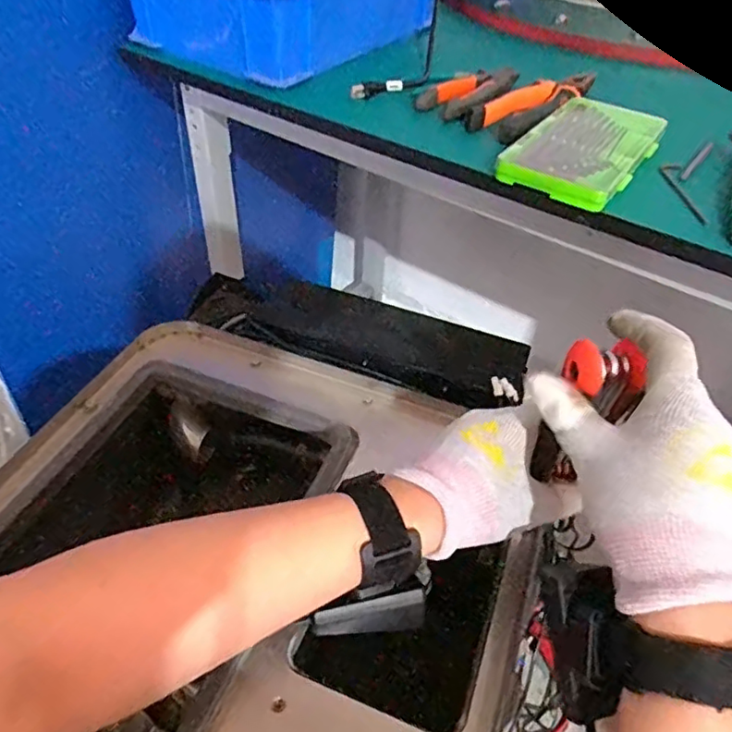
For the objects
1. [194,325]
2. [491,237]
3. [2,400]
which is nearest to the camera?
[194,325]

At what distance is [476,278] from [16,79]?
1012 millimetres

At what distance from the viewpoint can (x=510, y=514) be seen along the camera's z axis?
13.79 inches

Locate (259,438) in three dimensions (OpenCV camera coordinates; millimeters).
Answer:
(-94, 64, 525)

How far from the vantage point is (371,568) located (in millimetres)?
319

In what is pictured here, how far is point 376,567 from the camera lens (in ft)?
1.051

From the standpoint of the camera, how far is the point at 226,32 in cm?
62.7

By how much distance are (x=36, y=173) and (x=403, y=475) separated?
26.86 inches

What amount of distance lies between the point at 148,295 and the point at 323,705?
758mm

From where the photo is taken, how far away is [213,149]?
0.846 m

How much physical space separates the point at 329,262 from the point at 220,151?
2.073 ft

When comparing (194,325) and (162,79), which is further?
(162,79)

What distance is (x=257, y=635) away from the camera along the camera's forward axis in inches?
12.22

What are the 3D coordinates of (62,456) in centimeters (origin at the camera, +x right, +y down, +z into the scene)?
(-23.4, 6.9, 46.0)

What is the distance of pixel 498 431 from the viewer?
0.360 metres

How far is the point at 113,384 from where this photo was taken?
51.4 cm

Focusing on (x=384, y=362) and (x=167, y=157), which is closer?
(x=384, y=362)

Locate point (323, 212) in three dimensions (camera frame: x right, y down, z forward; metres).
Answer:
(-0.100, -0.357, 1.383)

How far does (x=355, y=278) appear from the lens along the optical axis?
1.498m

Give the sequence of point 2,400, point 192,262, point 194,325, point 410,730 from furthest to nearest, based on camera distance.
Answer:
point 192,262
point 2,400
point 194,325
point 410,730

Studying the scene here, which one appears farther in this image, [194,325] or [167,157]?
[167,157]

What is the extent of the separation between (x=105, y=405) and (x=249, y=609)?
0.878 feet

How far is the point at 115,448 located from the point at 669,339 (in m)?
0.406
